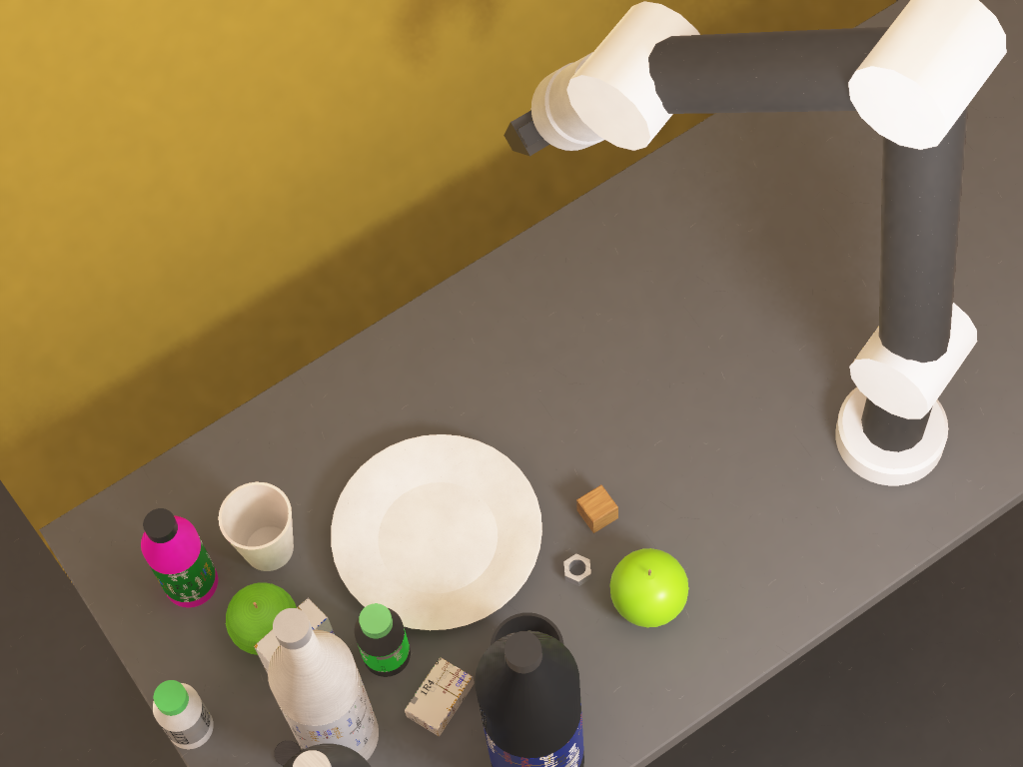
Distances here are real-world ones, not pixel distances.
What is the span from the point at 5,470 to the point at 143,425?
0.17 metres

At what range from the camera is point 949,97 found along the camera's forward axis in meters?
1.40

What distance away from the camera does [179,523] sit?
1799 millimetres

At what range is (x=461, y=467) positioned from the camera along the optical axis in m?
1.94

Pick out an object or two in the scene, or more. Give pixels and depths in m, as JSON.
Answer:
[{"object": "cube", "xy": [597, 508], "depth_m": 1.890}, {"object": "coin", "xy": [285, 751], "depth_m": 1.821}]

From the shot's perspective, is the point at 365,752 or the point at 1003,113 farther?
the point at 1003,113

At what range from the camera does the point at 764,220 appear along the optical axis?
6.785 ft

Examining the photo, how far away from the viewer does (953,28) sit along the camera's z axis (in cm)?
140.4

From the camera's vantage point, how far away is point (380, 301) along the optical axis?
91.83 inches

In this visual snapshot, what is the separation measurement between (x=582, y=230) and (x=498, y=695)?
26.10 inches

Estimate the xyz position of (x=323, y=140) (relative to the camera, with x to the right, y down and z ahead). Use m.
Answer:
(-0.197, -0.255, 2.005)

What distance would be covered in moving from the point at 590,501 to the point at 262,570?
33.5cm

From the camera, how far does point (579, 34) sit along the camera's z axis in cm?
214.7

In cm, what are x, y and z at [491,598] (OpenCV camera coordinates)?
(-2.0, 21.0, 186.6)

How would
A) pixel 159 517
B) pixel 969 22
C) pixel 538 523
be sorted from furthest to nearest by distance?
pixel 538 523
pixel 159 517
pixel 969 22

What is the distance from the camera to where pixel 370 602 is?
1866 mm

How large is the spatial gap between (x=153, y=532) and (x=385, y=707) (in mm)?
280

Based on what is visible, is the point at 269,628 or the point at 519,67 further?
the point at 519,67
